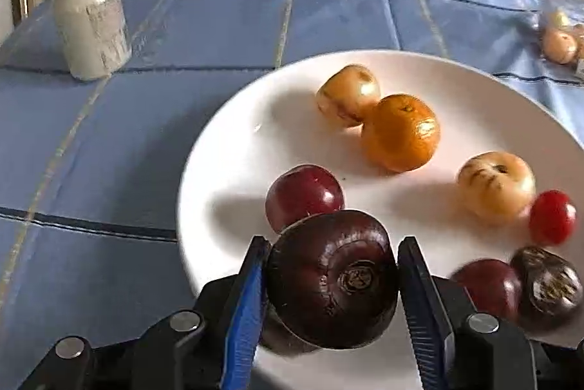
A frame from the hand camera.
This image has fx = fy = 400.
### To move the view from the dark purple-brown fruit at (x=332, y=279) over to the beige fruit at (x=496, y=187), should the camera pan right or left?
Right

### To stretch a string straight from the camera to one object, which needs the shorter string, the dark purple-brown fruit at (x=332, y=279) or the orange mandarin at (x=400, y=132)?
The dark purple-brown fruit

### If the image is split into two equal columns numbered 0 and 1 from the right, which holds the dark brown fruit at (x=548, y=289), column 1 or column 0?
Column 0

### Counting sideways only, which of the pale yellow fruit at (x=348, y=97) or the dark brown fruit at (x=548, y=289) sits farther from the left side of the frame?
The dark brown fruit

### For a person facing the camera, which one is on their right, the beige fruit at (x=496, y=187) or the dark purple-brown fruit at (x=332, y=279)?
The dark purple-brown fruit

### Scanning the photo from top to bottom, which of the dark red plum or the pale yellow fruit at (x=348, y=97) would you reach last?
The dark red plum

